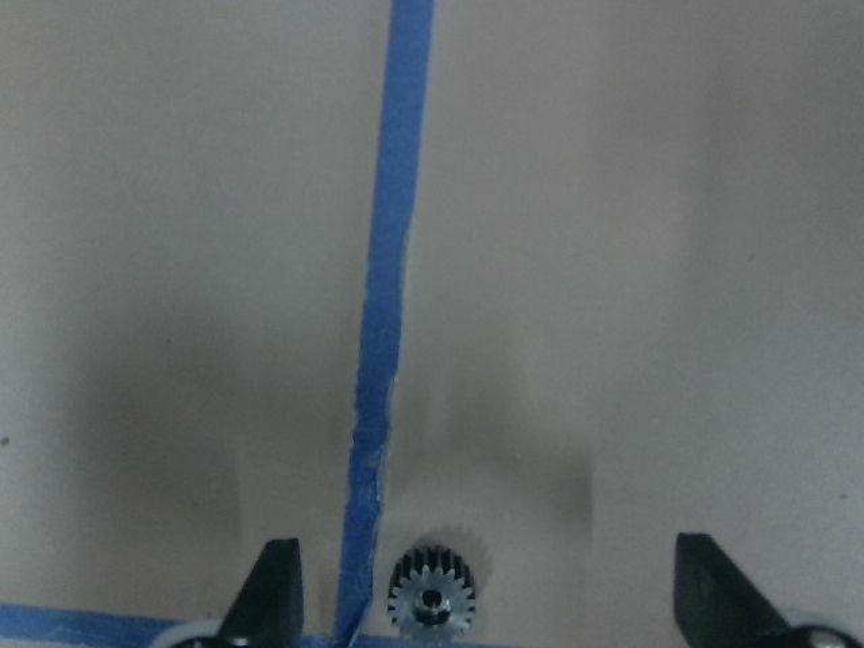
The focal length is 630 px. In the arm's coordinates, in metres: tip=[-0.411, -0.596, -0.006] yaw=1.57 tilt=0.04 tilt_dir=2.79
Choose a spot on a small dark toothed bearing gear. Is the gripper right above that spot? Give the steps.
Small dark toothed bearing gear: pixel (434, 594)
Where the gripper would land: (483, 545)
Offset right in the picture: about -0.013 m
Offset up in the picture: about -0.011 m
Picture right, in the arm's axes = (cos(yaw), sin(yaw)) = (cos(1.57), sin(1.57)) = (0.001, 1.000)
Picture up, in the arm's axes = (-sin(yaw), cos(yaw)) = (-1.000, 0.001)
Move = offset right * picture right + offset up * picture up = -0.013 * (0.001, 1.000) + (-0.011) * (-1.000, 0.001) = (0.011, -0.013) m
Goal = tip + move = (-0.411, -0.596) + (0.011, -0.013) = (-0.400, -0.609) m
Length of the move = sqrt(0.011^2 + (-0.013)^2) = 0.017 m
Lined up (within 0.02 m)? 0.017 < 0.02, so yes
